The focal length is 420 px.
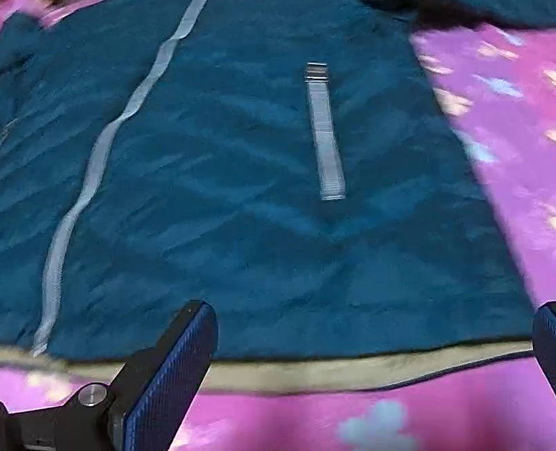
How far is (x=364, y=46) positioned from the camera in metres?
0.389

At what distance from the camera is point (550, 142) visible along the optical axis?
0.313m

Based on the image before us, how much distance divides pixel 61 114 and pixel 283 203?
0.906 ft

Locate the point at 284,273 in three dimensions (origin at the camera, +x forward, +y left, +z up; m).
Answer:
(0.246, -0.003, -0.028)

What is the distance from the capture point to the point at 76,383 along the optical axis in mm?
245

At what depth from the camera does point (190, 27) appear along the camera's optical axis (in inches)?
19.45

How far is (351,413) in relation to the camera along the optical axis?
211 millimetres

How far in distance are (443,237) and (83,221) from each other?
0.810 feet

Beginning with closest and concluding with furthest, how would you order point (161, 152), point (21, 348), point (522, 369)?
1. point (522, 369)
2. point (21, 348)
3. point (161, 152)

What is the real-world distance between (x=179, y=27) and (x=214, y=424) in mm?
471

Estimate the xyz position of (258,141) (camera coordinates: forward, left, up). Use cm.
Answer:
(33.0, 1.6, 6.5)

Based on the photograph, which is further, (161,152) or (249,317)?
(161,152)

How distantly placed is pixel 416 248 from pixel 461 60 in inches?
11.37

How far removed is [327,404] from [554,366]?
15.2cm

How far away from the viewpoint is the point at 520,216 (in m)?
0.270

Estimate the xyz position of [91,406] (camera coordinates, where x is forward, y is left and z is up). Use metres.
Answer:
(0.075, 0.040, -0.037)

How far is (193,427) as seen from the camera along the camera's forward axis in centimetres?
21.9

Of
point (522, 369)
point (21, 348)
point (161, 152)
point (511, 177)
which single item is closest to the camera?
point (522, 369)

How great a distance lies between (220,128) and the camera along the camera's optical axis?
1.138 feet

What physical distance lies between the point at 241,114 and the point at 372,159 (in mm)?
126

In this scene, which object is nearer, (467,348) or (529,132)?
(467,348)

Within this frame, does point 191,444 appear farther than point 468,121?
No

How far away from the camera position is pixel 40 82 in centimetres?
44.8
